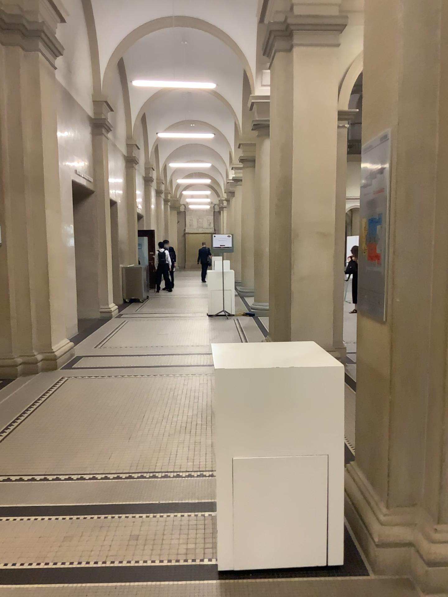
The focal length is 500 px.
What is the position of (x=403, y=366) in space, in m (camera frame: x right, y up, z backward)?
(0.85, -0.35, -2.34)

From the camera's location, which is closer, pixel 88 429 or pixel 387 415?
pixel 387 415

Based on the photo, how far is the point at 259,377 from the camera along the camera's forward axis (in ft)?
7.39

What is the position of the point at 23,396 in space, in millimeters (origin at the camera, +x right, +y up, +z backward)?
(-1975, -1034, -4902)

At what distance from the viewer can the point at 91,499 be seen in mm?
3016

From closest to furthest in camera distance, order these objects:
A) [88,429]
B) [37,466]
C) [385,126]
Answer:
[385,126] → [37,466] → [88,429]

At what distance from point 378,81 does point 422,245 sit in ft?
2.73

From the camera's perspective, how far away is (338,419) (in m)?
2.29

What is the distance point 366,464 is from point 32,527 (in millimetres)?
1844

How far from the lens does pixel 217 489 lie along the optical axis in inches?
90.5

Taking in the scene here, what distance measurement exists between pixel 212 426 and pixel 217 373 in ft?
0.88

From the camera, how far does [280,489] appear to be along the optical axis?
2.30 metres

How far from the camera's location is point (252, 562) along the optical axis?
233 centimetres

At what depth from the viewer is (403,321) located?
232cm

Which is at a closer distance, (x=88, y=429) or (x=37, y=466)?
(x=37, y=466)

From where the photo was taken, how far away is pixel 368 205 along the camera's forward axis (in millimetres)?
2521

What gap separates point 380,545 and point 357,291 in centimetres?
124

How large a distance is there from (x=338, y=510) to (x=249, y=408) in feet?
2.13

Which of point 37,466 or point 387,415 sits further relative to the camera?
point 37,466

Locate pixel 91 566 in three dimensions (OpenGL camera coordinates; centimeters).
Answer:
(-64, -133, -239)

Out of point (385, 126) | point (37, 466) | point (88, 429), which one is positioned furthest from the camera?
point (88, 429)

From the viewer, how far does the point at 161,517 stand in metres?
2.82

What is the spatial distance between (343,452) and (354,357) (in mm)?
533
